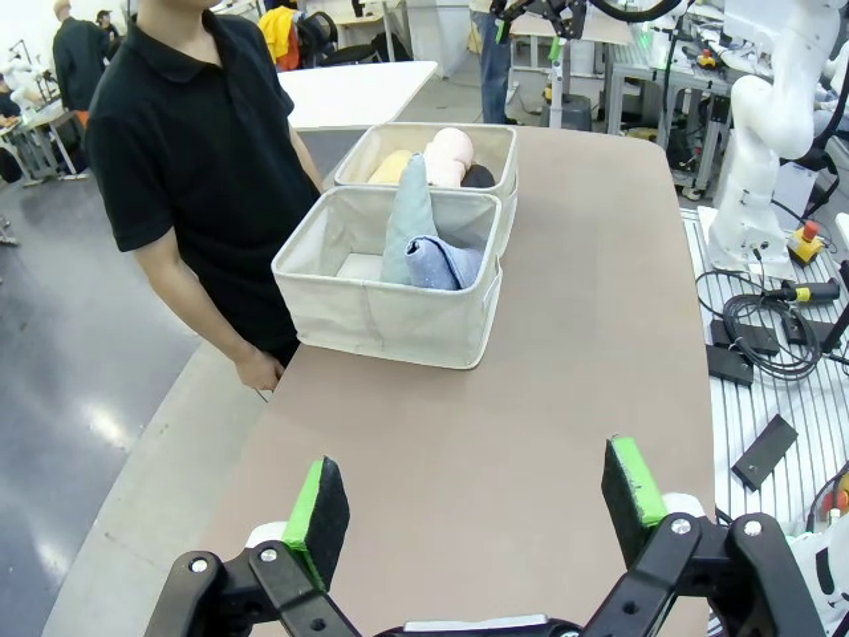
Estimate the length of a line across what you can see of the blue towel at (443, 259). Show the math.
True size ~ 5.5 cm
Edge pixels: (440, 288), (445, 243)
Size in the image = sqrt((445 - 440)**2 + (288 - 243)**2) = 45 px
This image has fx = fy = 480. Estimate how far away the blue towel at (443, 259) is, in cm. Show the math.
Depth = focal length * true size / size in the image = 480 * 5.5 / 45 = 58.7 cm
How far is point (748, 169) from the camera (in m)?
0.801
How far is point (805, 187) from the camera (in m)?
1.687
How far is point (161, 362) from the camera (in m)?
1.915
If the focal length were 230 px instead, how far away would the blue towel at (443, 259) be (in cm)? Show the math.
Depth = focal length * true size / size in the image = 230 * 5.5 / 45 = 28.1 cm
